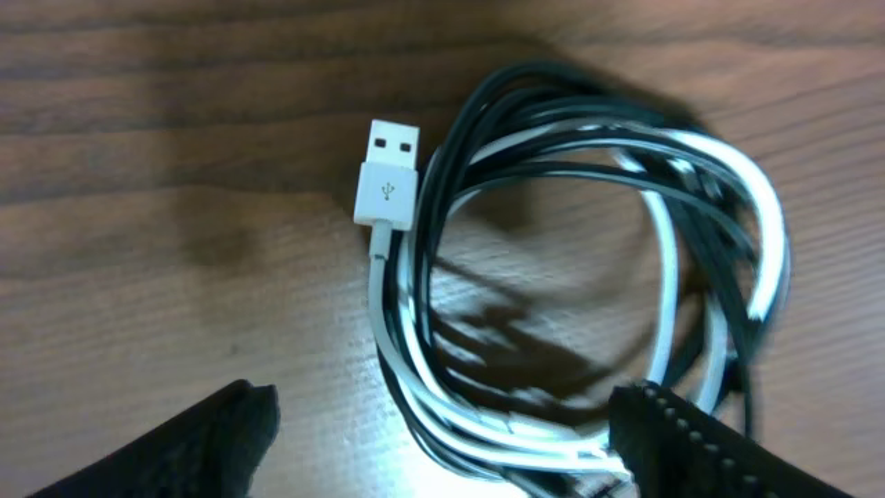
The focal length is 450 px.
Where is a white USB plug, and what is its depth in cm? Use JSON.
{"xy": [389, 174], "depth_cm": 10.4}
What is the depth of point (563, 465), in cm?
11.3
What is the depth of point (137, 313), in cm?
12.4
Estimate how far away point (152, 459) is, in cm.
6.5
